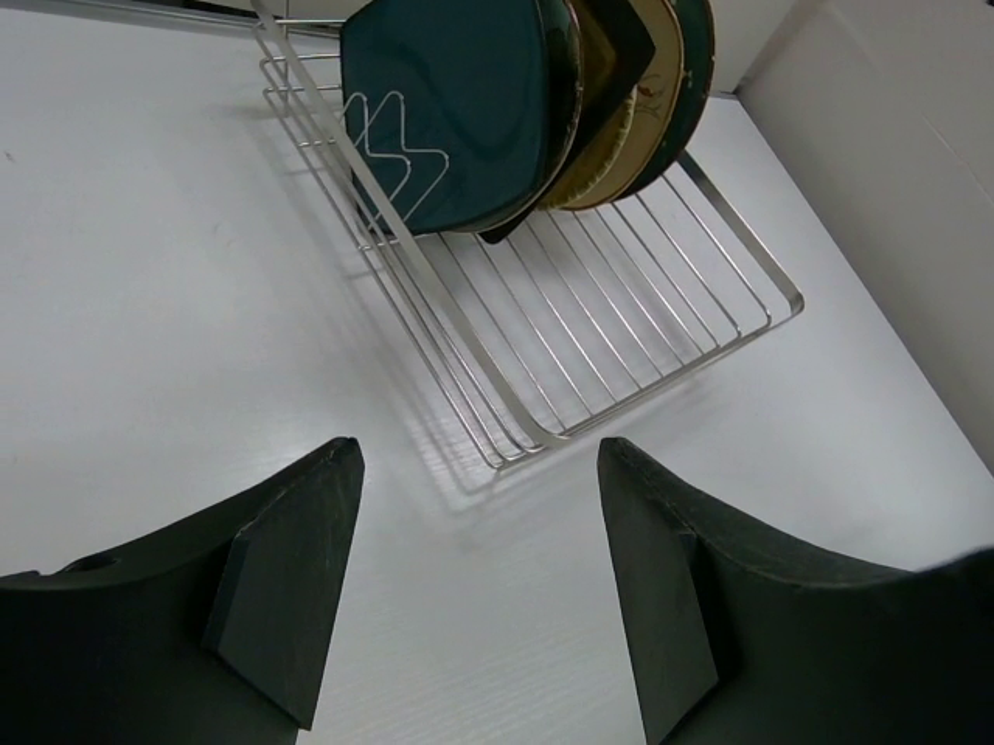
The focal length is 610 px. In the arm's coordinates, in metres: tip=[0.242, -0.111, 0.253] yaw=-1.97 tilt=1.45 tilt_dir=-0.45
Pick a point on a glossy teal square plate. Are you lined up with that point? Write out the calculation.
Glossy teal square plate: at (463, 61)
Spot straight below the gripper: (327, 622)
Error right in the image ≈ 0.021 m
Error up in the image ≈ 0.340 m
Image right, in the arm's axes = (cos(yaw), sin(yaw)) = (cos(-1.97), sin(-1.97)) = (-0.389, -0.921)
Image up, in the arm's axes = (-sin(yaw), cos(yaw)) = (0.921, -0.389)
Move = error right × image right + error up × image up = 0.021 × (-0.389, -0.921) + 0.340 × (0.921, -0.389) = (0.305, -0.152) m
Target = tip + move = (0.242, -0.111) + (0.305, -0.152) = (0.547, -0.263) m
Distance to move = √(0.305² + (-0.152)²) = 0.341 m
Lined up (within 0.02 m)? 0.341 ≥ 0.02, so no
